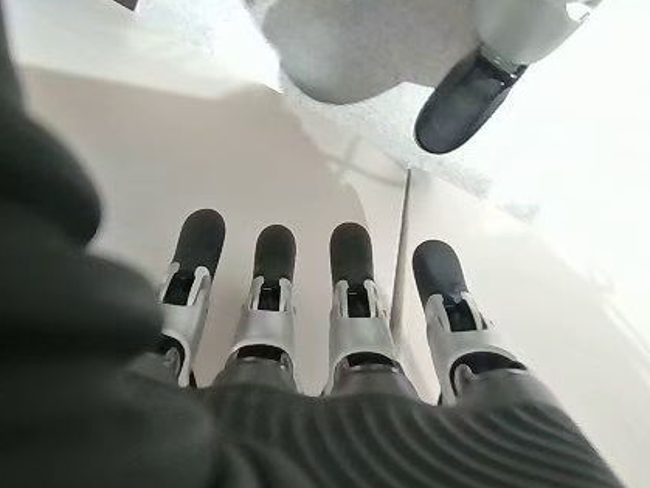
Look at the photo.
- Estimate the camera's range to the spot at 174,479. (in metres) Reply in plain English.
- From the lens, the spot at 174,479 is about 0.050 m away.
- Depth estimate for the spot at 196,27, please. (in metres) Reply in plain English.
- The spot at 196,27 lies at roughly 0.559 m from the camera.
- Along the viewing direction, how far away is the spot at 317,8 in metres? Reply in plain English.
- From the look of it, the spot at 317,8 is 0.530 m from the camera.
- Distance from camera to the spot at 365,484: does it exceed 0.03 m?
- Yes
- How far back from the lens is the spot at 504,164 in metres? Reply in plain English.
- The spot at 504,164 sits 0.540 m from the camera.
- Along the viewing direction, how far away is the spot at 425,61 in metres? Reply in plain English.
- From where the picture was taken, the spot at 425,61 is about 0.526 m away.
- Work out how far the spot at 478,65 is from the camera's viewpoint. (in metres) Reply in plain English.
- Relative to the camera, the spot at 478,65 sits at a depth of 0.516 m.
